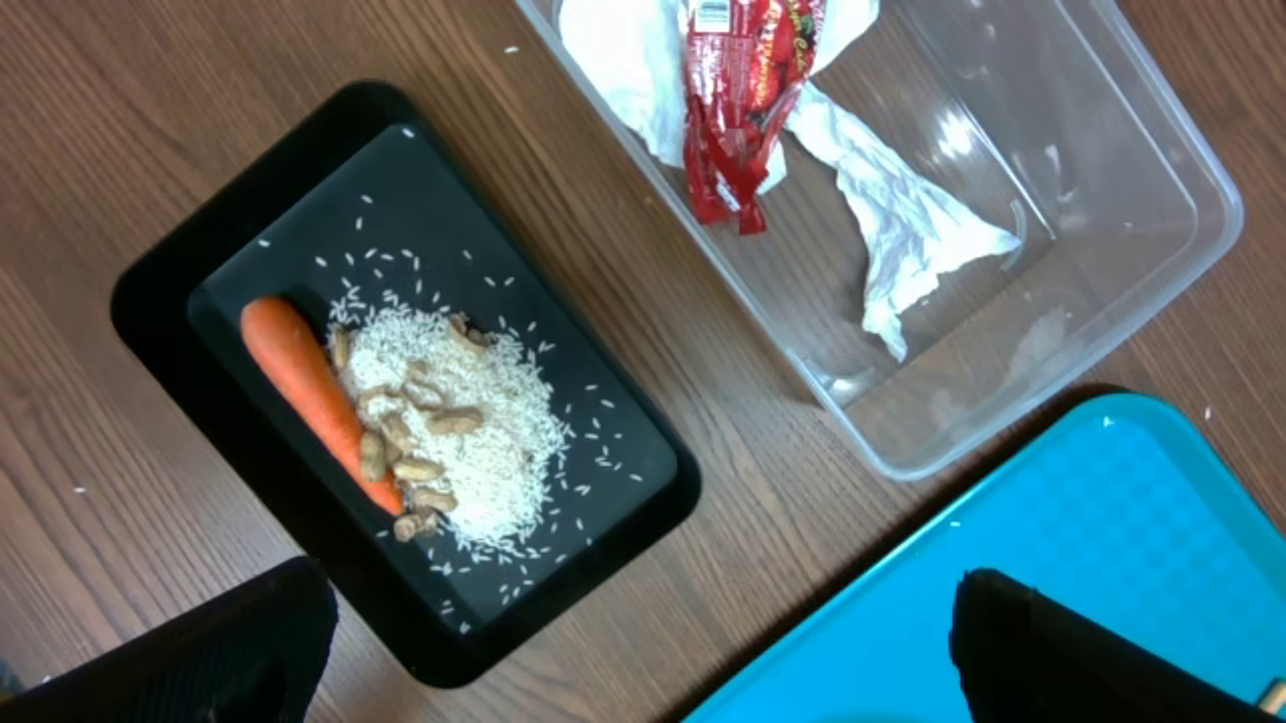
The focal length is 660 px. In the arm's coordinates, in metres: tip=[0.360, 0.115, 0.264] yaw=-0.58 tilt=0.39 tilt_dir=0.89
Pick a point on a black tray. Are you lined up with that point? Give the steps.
Black tray: at (183, 284)
Going straight down, the gripper lands at: (626, 392)
Offset right in the image ≈ -0.241 m
Offset up in the image ≈ 0.058 m
Image right, in the arm's axes = (cos(yaw), sin(yaw)) = (cos(-0.58), sin(-0.58)) = (0.836, -0.548)
Image up, in the arm's axes = (-sin(yaw), cos(yaw)) = (0.548, 0.836)
Move = offset right × image right + offset up × image up = -0.241 × (0.836, -0.548) + 0.058 × (0.548, 0.836) = (-0.170, 0.181) m
Goal = tip + move = (0.360, 0.115) + (-0.170, 0.181) = (0.190, 0.296) m
Length of the move = √((-0.170)² + 0.181²) = 0.248 m
Lined up (within 0.02 m)? 0.248 ≥ 0.02, so no
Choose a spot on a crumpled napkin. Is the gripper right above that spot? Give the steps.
Crumpled napkin: at (885, 201)
Going straight down, the gripper lands at: (626, 392)
Offset right in the image ≈ 0.133 m
Offset up in the image ≈ 0.102 m
Image right, in the arm's axes = (cos(yaw), sin(yaw)) = (cos(-0.58), sin(-0.58)) = (0.836, -0.548)
Image up, in the arm's axes = (-sin(yaw), cos(yaw)) = (0.548, 0.836)
Move = offset right × image right + offset up × image up = 0.133 × (0.836, -0.548) + 0.102 × (0.548, 0.836) = (0.167, 0.012) m
Goal = tip + move = (0.360, 0.115) + (0.167, 0.012) = (0.527, 0.127) m
Length of the move = √(0.167² + 0.012²) = 0.167 m
Lined up (within 0.02 m)? 0.167 ≥ 0.02, so no
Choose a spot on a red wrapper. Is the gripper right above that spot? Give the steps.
Red wrapper: at (734, 101)
Going straight down, the gripper lands at: (626, 392)
Offset right in the image ≈ 0.051 m
Offset up in the image ≈ 0.146 m
Image right, in the arm's axes = (cos(yaw), sin(yaw)) = (cos(-0.58), sin(-0.58)) = (0.836, -0.548)
Image up, in the arm's axes = (-sin(yaw), cos(yaw)) = (0.548, 0.836)
Move = offset right × image right + offset up × image up = 0.051 × (0.836, -0.548) + 0.146 × (0.548, 0.836) = (0.123, 0.094) m
Goal = tip + move = (0.360, 0.115) + (0.123, 0.094) = (0.483, 0.209) m
Length of the move = √(0.123² + 0.094²) = 0.155 m
Lined up (within 0.02 m)? 0.155 ≥ 0.02, so no
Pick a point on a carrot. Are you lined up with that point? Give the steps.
Carrot: at (312, 382)
Going straight down, the gripper lands at: (626, 392)
Offset right in the image ≈ -0.166 m
Offset up in the image ≈ 0.006 m
Image right, in the arm's axes = (cos(yaw), sin(yaw)) = (cos(-0.58), sin(-0.58)) = (0.836, -0.548)
Image up, in the arm's axes = (-sin(yaw), cos(yaw)) = (0.548, 0.836)
Move = offset right × image right + offset up × image up = -0.166 × (0.836, -0.548) + 0.006 × (0.548, 0.836) = (-0.135, 0.096) m
Goal = tip + move = (0.360, 0.115) + (-0.135, 0.096) = (0.225, 0.211) m
Length of the move = √((-0.135)² + 0.096²) = 0.166 m
Lined up (within 0.02 m)? 0.166 ≥ 0.02, so no
